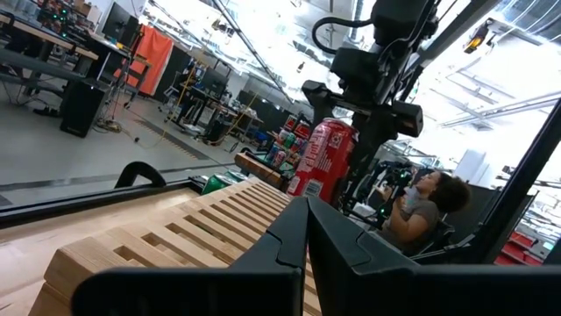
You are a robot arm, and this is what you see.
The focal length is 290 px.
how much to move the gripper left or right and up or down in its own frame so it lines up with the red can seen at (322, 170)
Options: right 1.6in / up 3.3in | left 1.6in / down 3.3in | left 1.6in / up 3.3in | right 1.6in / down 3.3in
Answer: right 1.6in / down 3.3in
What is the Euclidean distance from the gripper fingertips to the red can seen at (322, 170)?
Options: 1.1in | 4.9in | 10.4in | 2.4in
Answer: 10.4in
